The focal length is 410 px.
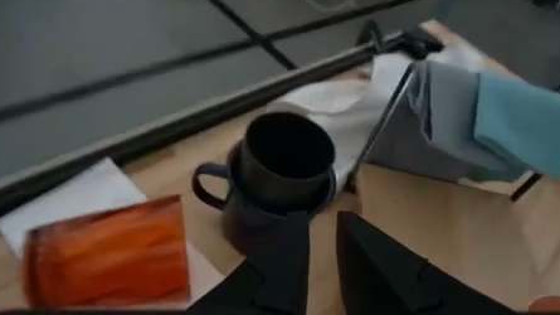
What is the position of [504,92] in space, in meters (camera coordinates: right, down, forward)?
(0.207, -0.060, 0.370)

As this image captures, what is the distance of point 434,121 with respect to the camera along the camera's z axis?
35.9 cm

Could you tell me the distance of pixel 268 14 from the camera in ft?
8.904

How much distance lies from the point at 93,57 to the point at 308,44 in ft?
4.122

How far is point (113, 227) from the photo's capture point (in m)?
0.310

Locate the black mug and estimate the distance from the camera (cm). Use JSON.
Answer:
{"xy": [277, 178], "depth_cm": 31.7}

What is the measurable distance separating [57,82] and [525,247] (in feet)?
6.283

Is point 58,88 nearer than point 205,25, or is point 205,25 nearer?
point 58,88

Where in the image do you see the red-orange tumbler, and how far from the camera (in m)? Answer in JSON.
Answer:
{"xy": [110, 251], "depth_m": 0.301}

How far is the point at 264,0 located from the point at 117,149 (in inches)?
103.04

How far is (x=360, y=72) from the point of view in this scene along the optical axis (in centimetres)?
66.3

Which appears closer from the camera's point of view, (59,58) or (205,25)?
(59,58)

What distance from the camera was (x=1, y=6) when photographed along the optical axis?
208.5 cm

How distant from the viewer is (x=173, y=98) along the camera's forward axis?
193.3cm

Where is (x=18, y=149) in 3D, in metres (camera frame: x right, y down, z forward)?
(-0.971, -0.030, 1.520)

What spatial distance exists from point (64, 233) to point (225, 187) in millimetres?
182

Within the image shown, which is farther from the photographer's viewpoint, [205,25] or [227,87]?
[205,25]

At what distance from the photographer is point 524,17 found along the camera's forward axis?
149.72 inches

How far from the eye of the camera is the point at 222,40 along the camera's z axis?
92.90 inches
